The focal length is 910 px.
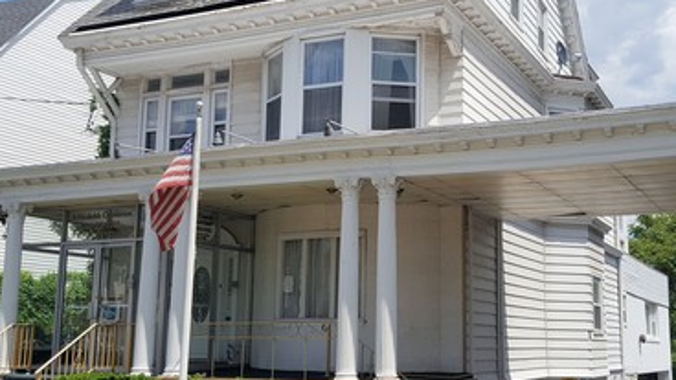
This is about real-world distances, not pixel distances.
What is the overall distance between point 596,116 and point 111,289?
35.0ft

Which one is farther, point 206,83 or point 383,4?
point 206,83

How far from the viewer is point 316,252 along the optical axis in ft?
57.7

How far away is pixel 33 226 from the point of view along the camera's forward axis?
2666 cm

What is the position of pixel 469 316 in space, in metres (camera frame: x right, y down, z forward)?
(2.36, 2.28, 16.28)

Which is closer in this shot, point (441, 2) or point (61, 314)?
point (441, 2)

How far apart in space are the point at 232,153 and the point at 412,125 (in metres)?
3.43

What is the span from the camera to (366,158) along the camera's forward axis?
14.3 metres

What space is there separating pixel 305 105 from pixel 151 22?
397cm

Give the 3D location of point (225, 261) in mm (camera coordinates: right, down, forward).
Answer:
(-2240, 1424, 18335)

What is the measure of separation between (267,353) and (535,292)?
6144mm

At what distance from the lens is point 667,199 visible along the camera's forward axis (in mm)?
15275

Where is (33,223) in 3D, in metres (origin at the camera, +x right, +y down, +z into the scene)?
(-8.64, 0.94, 26.55)

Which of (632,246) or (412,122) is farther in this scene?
(632,246)

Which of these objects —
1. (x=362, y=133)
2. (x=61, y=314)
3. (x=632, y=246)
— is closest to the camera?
(x=362, y=133)

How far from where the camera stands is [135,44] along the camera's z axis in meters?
19.1

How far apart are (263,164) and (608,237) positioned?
14154 millimetres

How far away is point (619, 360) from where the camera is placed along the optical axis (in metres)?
24.6

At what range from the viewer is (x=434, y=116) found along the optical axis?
16483 millimetres

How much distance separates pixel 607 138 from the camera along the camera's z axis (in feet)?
40.7

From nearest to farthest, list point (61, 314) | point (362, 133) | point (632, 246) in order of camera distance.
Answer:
point (362, 133), point (61, 314), point (632, 246)

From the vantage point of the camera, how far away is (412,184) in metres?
15.1

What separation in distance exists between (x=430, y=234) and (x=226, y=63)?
18.6 feet
